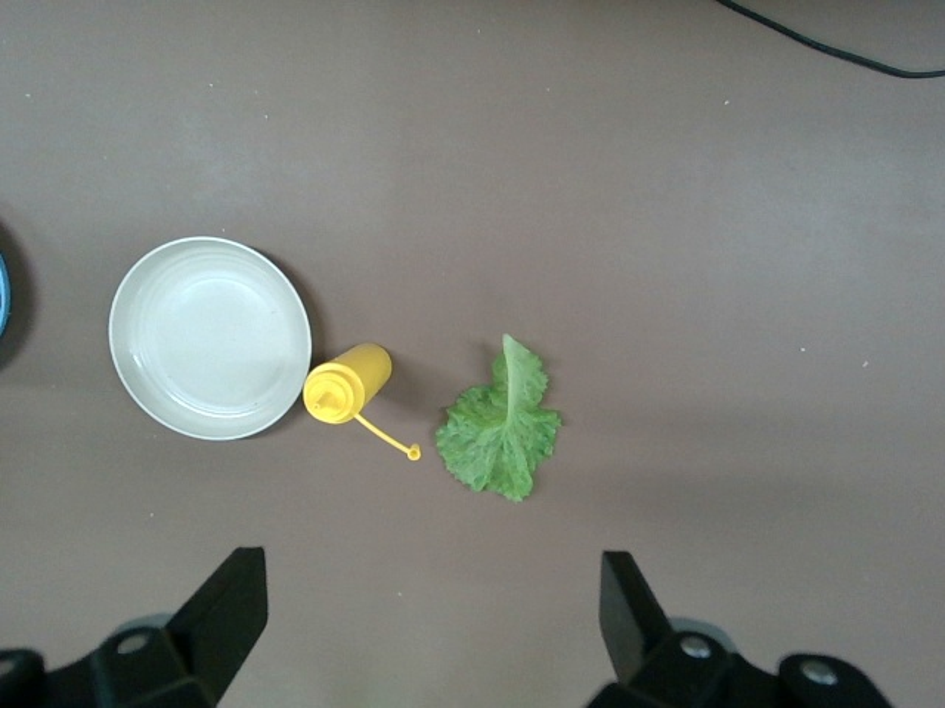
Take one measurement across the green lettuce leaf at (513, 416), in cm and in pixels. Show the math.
True size ≈ 14.0 cm
Edge pixels: (464, 482), (546, 375)
Size in the image = √((546 − 464)² + (482 − 375)²) = 135 px
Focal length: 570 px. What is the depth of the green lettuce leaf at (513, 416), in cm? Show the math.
Depth = focal length × true size / size in the image = 570 × 14.0 / 135 = 59.1 cm
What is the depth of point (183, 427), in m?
0.574
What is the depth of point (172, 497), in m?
0.604
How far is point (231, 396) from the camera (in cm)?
57.8
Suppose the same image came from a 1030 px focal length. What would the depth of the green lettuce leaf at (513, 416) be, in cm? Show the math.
Depth = focal length × true size / size in the image = 1030 × 14.0 / 135 = 106.8 cm
